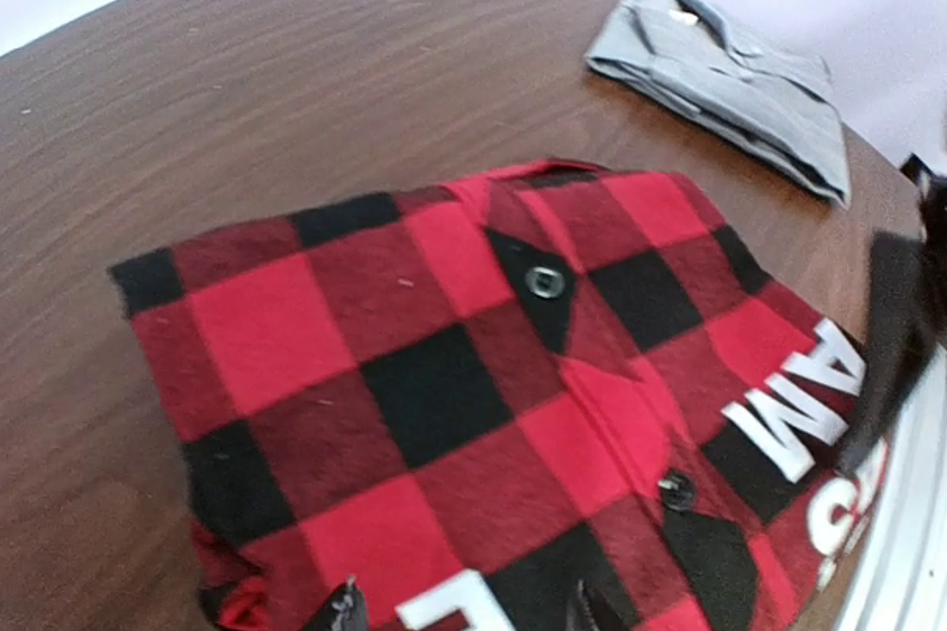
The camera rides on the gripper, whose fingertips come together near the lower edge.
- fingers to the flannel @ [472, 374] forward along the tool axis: 0.09 m
